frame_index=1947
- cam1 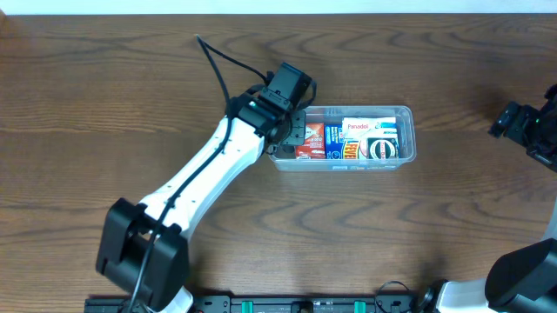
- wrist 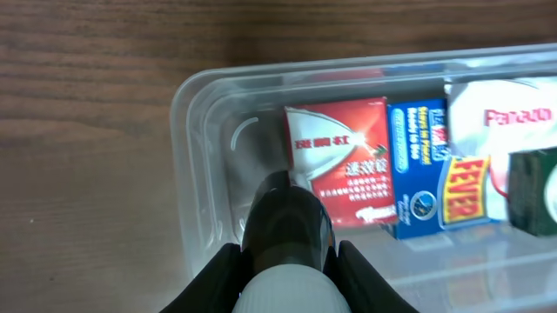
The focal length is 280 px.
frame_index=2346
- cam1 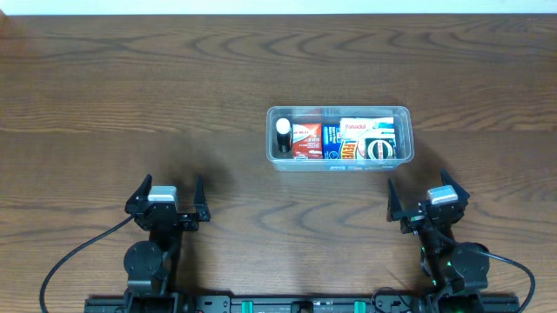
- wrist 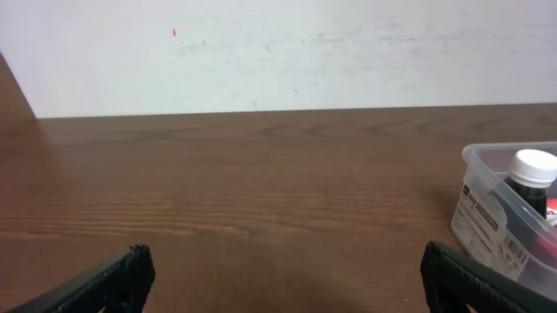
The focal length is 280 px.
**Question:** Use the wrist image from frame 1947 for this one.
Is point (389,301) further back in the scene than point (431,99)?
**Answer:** no

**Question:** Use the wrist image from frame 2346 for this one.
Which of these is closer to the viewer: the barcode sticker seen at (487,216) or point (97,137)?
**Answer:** the barcode sticker seen at (487,216)

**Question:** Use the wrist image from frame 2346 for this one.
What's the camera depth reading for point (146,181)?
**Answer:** ~41.5 cm

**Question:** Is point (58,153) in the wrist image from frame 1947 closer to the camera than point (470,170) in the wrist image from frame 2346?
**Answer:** yes

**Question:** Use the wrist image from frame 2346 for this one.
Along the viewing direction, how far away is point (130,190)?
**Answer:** ~39.8 cm

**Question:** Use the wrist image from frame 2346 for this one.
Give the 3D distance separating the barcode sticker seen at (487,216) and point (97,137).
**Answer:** ~62.1 cm

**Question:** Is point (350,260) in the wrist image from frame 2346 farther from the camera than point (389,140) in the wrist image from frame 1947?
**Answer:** yes

